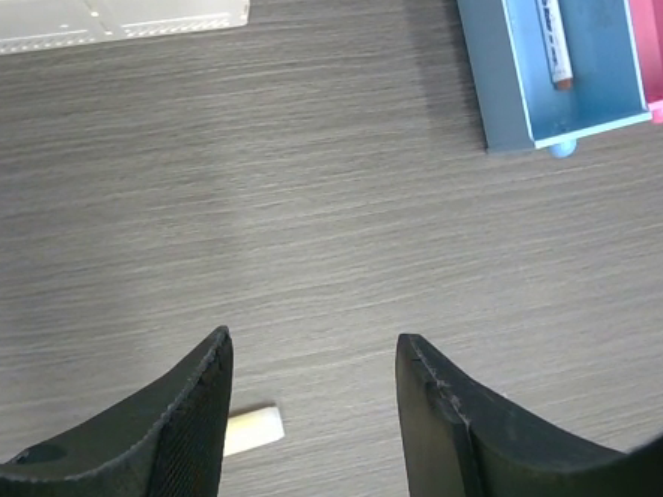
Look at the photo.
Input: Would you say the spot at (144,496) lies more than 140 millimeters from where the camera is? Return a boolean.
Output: False
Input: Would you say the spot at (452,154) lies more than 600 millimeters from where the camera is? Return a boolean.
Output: False
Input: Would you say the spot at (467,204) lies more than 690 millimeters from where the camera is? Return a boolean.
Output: False
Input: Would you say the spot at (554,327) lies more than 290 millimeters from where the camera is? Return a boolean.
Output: True
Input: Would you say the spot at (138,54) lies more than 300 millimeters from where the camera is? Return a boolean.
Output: True
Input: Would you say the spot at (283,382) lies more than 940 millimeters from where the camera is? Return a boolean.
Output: False
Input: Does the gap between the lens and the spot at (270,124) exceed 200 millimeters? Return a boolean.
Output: True
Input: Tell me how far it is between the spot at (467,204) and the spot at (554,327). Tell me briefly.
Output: About 115 millimeters.
